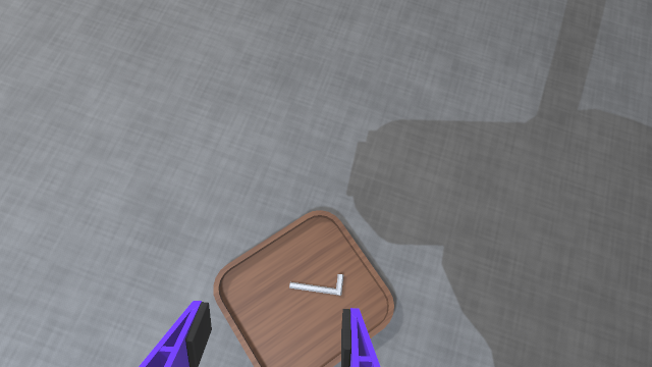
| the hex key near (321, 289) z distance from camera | 34.3 cm |
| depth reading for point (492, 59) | 43.6 cm |
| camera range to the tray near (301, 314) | 33.9 cm |
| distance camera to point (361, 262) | 35.6 cm |
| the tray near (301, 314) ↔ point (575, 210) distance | 26.3 cm |
